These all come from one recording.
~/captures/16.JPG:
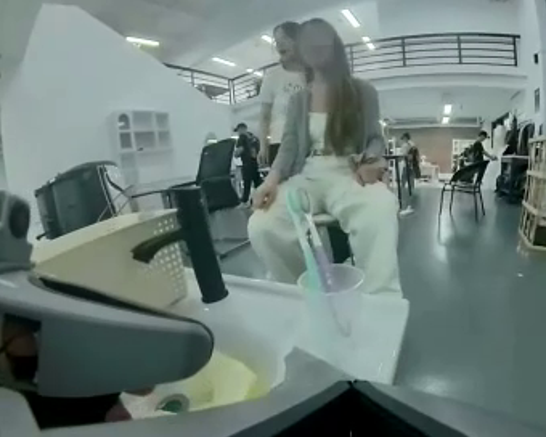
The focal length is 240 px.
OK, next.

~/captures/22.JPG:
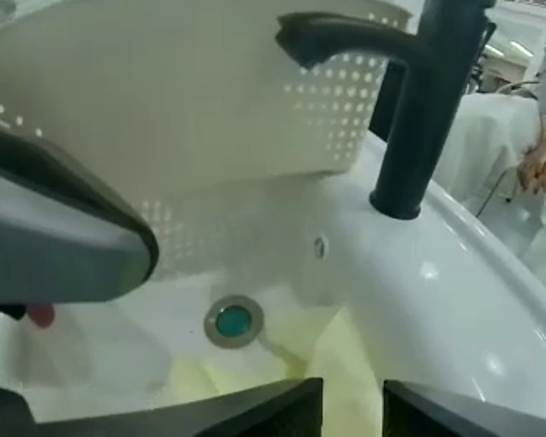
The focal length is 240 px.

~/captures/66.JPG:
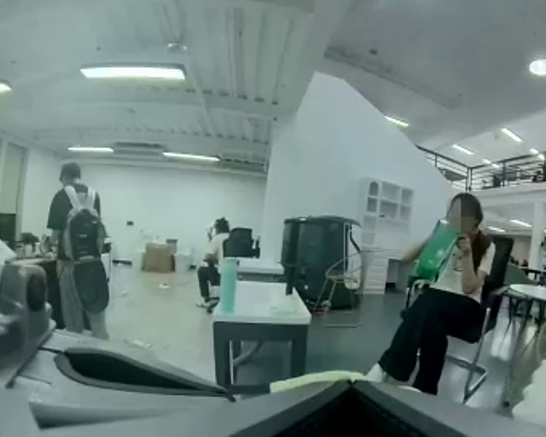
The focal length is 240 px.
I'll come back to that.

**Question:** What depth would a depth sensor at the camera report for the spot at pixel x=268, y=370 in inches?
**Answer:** Maybe 43 in.

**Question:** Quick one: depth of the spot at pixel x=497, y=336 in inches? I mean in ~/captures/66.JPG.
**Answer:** That's 59 in.

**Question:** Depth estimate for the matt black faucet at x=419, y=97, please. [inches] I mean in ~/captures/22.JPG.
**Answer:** 5 in, roughly.

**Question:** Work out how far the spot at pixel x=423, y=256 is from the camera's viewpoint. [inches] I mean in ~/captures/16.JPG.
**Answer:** I'd estimate 60 in.

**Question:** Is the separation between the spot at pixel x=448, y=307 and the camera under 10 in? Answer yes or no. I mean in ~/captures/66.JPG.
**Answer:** No.

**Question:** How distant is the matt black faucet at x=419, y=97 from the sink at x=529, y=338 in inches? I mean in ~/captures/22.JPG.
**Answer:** It comes to 6 in.

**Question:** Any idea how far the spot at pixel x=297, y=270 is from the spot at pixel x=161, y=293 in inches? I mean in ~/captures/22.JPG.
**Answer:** Roughly 6 in.

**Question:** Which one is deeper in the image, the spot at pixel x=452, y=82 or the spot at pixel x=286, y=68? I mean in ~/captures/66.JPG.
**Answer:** It would be the spot at pixel x=452, y=82.

